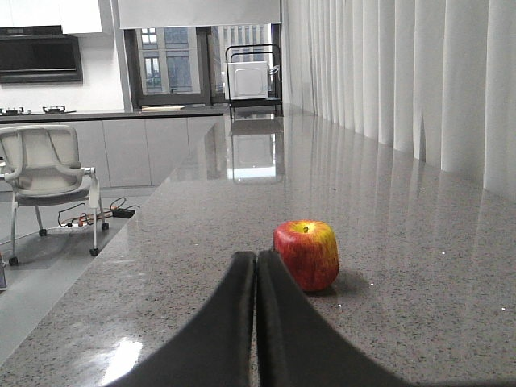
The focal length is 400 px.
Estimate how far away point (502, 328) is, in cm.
34.0
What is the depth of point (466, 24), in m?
0.82
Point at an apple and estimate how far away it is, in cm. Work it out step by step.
Pixel: (305, 243)
Edges: (303, 219), (309, 290)
Span in the image = √((309 - 303)² + (290 - 219)²) = 71 px
Real span ≈ 7.5 cm
Depth = focal length · real span / span in the image = 400 · 7.5 / 71 = 42.3 cm
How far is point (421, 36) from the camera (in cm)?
101.7
